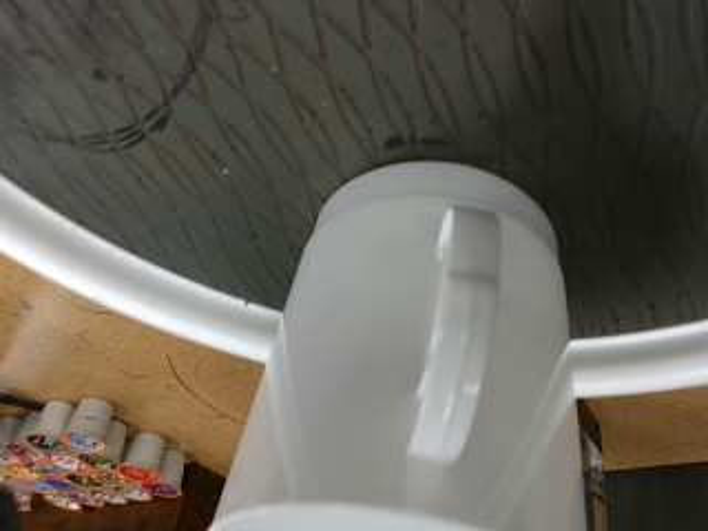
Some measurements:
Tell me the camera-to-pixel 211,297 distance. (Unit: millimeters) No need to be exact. 207
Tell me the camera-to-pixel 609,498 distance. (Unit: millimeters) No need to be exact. 699
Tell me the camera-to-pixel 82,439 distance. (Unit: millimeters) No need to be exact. 718
